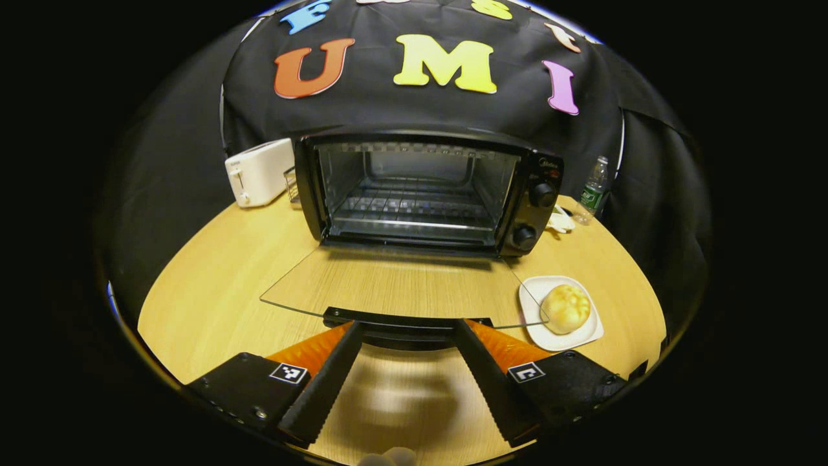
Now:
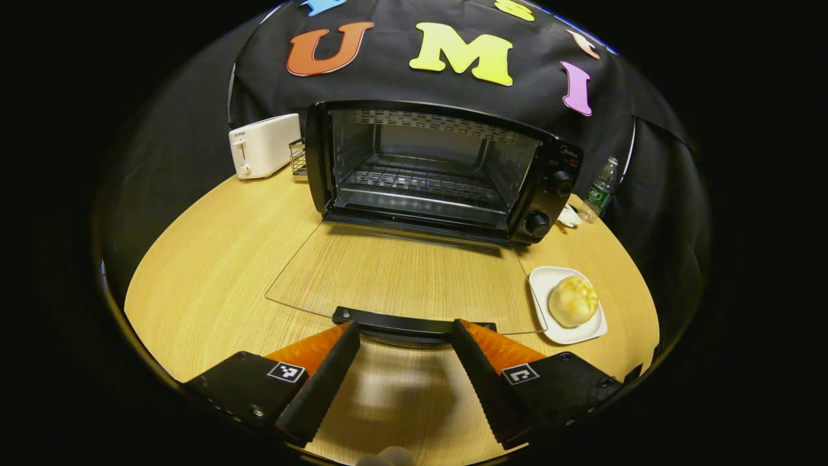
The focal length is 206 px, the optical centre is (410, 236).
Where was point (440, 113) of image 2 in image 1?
[418, 140]
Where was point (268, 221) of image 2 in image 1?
[271, 248]
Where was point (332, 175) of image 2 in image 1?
[325, 206]
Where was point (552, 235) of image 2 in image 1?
[543, 244]
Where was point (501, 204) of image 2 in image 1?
[489, 220]
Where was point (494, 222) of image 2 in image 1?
[482, 238]
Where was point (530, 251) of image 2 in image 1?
[521, 262]
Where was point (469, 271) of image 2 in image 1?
[460, 287]
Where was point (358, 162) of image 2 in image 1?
[350, 187]
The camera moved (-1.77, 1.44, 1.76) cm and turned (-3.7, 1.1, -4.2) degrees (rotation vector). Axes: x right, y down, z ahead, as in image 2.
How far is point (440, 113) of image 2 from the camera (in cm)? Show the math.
Same point in image 1: (418, 140)
Lens distortion: too large to triangulate
Depth ≈ 16.7 cm
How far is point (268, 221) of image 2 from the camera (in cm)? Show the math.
Same point in image 1: (271, 248)
Lens distortion: too large to triangulate
Depth ≈ 28.0 cm
